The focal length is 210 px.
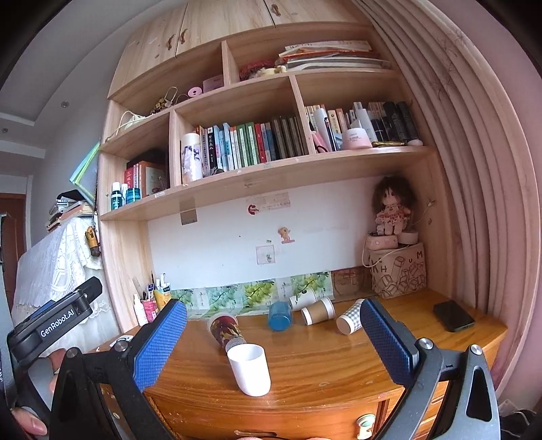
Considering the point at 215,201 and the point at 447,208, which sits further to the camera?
the point at 215,201

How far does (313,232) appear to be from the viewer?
783mm

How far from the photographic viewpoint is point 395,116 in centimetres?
48.1

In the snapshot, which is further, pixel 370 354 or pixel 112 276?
pixel 112 276

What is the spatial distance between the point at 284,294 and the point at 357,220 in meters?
0.404

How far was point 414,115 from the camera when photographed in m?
0.462

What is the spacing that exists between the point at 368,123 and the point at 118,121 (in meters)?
1.031

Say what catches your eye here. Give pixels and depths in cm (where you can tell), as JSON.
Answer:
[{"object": "white paper cup", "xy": [303, 298], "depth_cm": 68.3}, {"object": "black phone", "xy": [453, 316]}, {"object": "blue cup", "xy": [280, 315], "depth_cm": 55.3}, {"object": "doll", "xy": [393, 213], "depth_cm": 63.5}, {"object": "red patterned cup", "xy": [225, 330], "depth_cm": 47.1}, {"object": "checked paper cup", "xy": [349, 321], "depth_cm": 44.7}]

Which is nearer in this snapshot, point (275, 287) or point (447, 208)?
point (447, 208)

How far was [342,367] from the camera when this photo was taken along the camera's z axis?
33.5 centimetres

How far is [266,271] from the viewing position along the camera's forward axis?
811mm

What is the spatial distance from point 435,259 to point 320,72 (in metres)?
0.689

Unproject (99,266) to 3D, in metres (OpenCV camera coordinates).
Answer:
(-0.706, 0.111, 0.622)

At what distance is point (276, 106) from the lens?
2.104ft

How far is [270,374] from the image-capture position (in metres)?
0.357

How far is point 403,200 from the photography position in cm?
62.0

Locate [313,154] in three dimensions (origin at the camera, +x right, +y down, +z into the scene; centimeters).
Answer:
(9.6, -20.8, 47.8)

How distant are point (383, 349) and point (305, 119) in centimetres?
54.0
